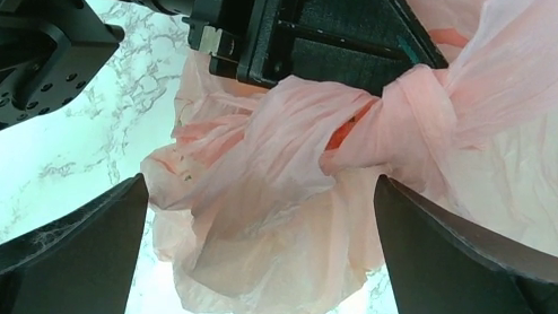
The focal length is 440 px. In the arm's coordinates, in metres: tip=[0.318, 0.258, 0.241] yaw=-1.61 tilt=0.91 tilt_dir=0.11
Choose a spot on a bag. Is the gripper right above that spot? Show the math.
Bag: pixel (262, 182)
Where the gripper would land: (258, 187)
Error right in the image ≈ 0.003 m
Error up in the image ≈ 0.002 m
Image right, in the arm's axes = (cos(yaw), sin(yaw)) = (cos(-1.61), sin(-1.61)) = (-0.039, -0.999)
Image up, in the arm's axes = (-sin(yaw), cos(yaw)) = (0.999, -0.039)
Move = error right × image right + error up × image up = 0.003 × (-0.039, -0.999) + 0.002 × (0.999, -0.039) = (0.002, -0.003) m
Target = tip + move = (0.318, 0.258) + (0.002, -0.003) = (0.320, 0.255) m
Distance to move = √(0.002² + (-0.003)²) = 0.004 m
Lined up (within 0.02 m)? 0.004 < 0.02, so yes
